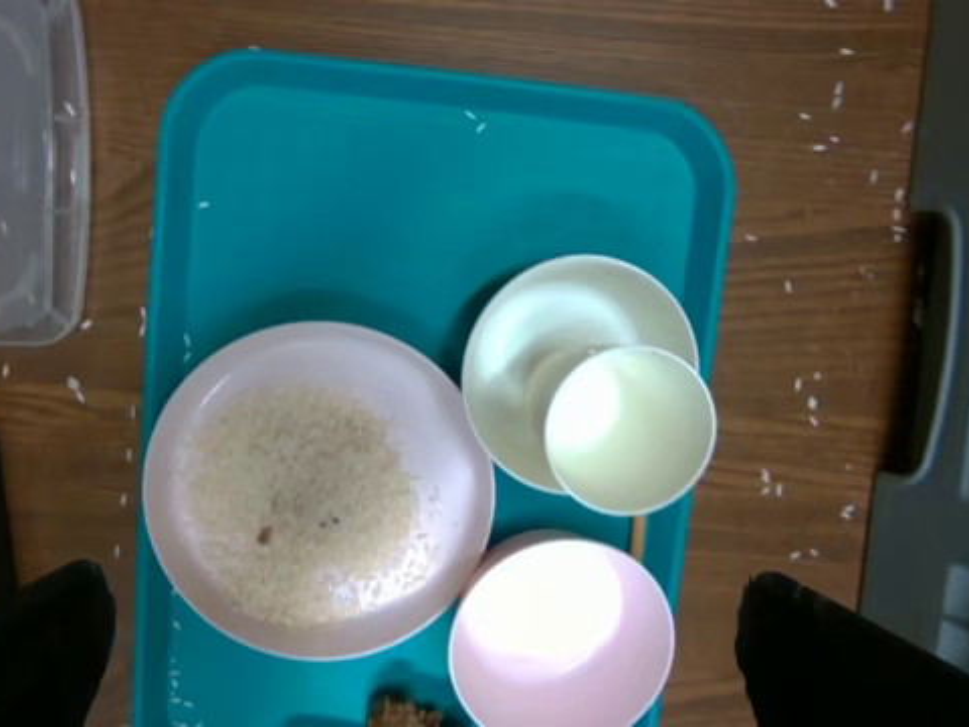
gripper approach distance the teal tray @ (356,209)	0.281 m
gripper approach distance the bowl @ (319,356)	0.246 m
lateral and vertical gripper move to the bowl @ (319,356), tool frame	0.058 m to the left, then 0.078 m down
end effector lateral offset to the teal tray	0.039 m to the left
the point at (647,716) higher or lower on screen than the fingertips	lower
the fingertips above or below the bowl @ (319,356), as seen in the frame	below
